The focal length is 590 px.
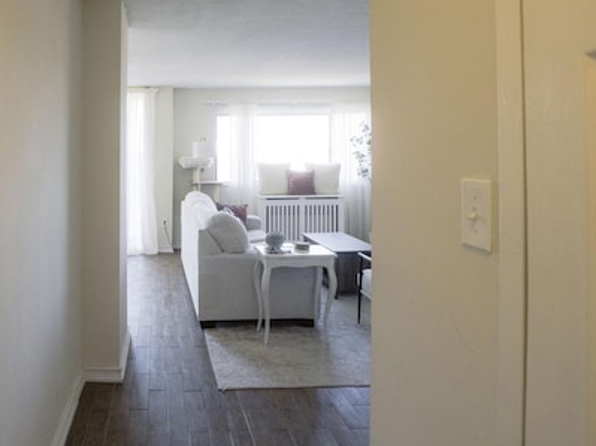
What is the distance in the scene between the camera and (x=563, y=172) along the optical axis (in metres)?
0.71

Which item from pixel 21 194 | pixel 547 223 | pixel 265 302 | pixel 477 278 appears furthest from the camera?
pixel 265 302

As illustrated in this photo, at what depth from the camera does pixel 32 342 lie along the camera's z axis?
2090 millimetres

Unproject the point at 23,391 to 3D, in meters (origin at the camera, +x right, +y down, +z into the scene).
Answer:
(-0.94, 0.57, 1.94)

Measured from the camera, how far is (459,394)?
3.34ft

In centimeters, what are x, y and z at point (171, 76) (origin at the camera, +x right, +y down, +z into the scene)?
(-156, -178, 714)

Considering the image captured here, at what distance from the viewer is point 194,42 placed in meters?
5.00

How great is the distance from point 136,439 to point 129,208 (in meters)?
5.88

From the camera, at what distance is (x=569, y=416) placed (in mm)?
703

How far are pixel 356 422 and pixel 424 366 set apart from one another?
2010 millimetres

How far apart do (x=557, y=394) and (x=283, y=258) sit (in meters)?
3.66

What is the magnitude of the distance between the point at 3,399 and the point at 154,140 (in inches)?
272

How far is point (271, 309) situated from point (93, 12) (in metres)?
2.50

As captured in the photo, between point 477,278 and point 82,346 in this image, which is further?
point 82,346

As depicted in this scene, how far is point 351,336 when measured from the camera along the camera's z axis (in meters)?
4.55

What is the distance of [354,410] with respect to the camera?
3181mm

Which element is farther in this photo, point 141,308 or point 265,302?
point 141,308

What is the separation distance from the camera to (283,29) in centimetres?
457

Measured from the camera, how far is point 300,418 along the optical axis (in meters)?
3.06

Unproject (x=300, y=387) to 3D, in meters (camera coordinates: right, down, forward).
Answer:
(0.01, 0.99, 3.50)

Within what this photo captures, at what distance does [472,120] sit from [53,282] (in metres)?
2.11

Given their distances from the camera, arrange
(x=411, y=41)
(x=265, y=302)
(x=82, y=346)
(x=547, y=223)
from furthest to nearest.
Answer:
(x=265, y=302)
(x=82, y=346)
(x=411, y=41)
(x=547, y=223)
